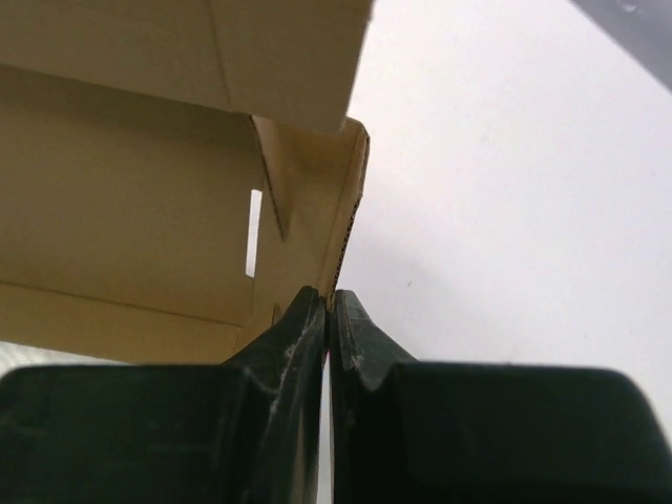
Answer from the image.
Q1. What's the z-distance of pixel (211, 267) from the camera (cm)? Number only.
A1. 18.6

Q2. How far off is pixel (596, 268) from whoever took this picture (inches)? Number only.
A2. 12.0

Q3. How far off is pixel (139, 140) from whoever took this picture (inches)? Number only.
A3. 5.9

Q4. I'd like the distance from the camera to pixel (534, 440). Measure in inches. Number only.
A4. 1.2

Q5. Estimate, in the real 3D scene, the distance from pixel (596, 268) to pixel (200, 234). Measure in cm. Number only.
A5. 28.4

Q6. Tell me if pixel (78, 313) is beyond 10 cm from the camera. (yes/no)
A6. yes

